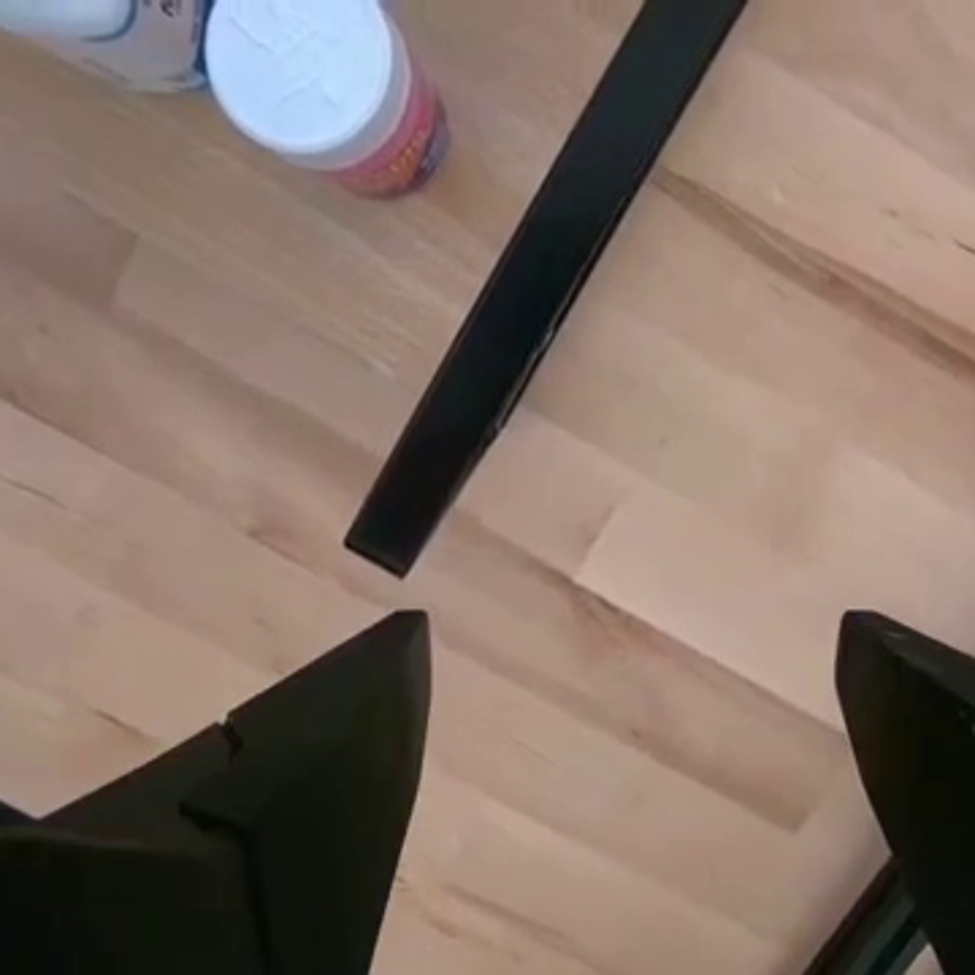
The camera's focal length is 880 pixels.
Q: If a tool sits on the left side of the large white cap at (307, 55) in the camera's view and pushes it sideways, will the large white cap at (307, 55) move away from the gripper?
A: no
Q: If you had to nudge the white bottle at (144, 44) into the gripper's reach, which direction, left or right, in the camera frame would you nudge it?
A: right
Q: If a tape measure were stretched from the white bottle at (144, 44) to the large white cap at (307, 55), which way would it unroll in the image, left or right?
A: right
